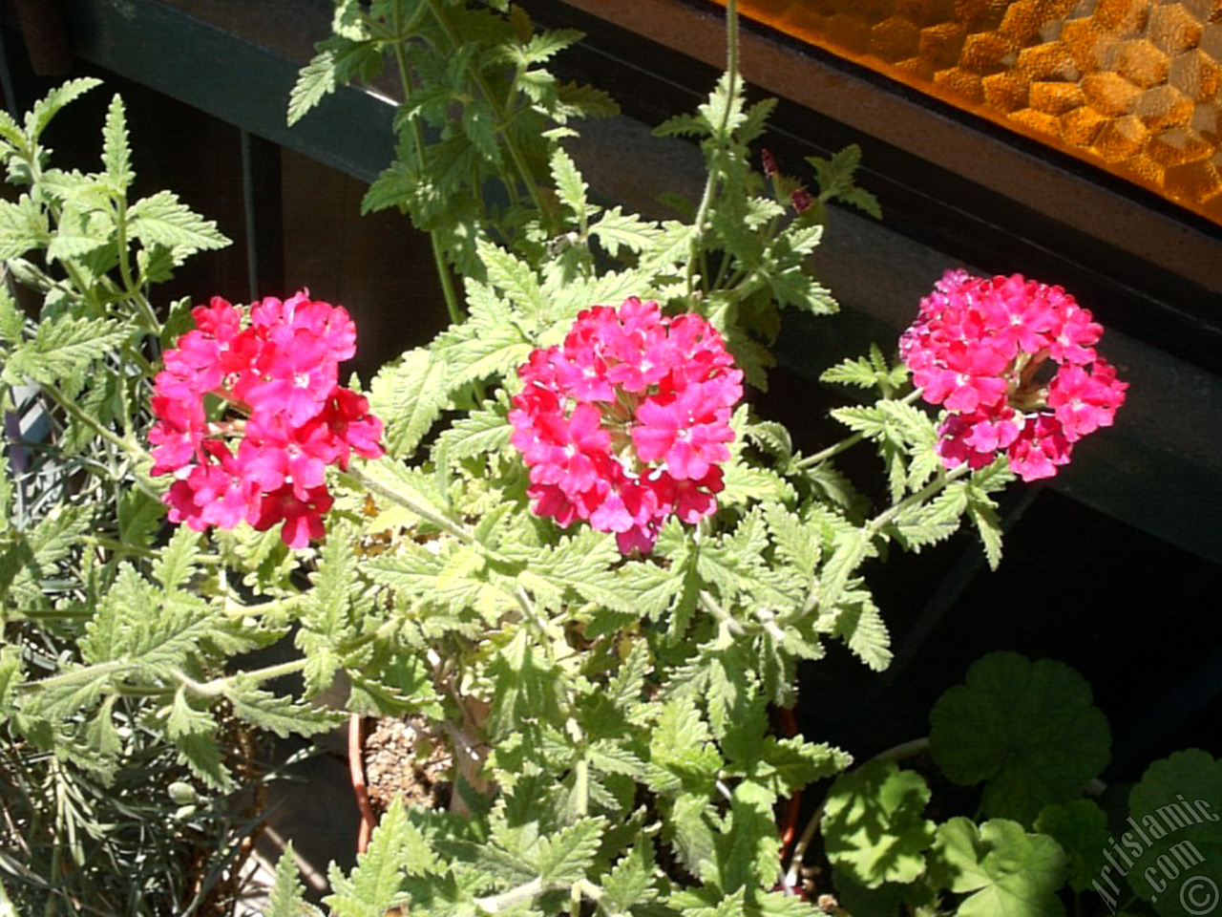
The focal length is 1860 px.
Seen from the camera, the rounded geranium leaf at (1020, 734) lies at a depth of 59.0 centimeters.
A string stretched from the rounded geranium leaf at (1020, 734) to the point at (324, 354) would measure 27.1 centimeters.
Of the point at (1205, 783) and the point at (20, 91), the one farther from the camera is the point at (20, 91).
